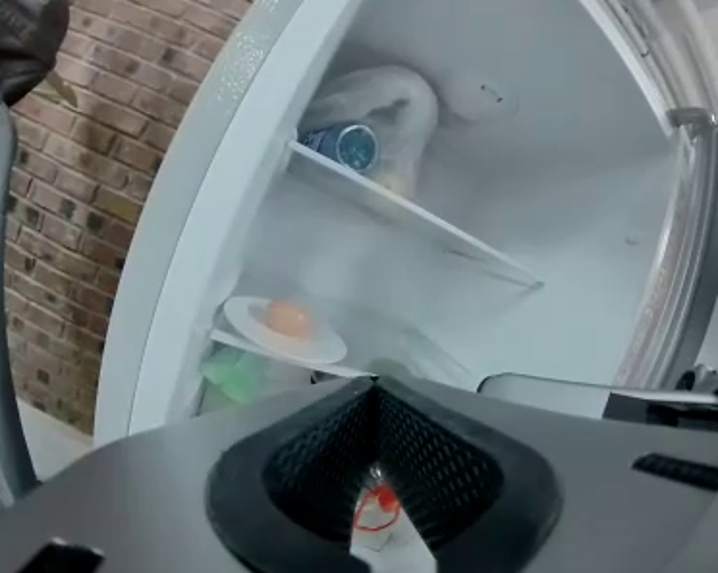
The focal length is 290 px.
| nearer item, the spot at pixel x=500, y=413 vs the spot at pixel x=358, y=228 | The spot at pixel x=500, y=413. |
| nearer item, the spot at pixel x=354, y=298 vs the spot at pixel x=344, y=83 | The spot at pixel x=344, y=83. |
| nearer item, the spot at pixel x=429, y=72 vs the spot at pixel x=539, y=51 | The spot at pixel x=539, y=51. |
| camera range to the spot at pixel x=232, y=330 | 31 centimeters. |
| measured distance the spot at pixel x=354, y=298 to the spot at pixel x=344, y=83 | 41 centimeters. |
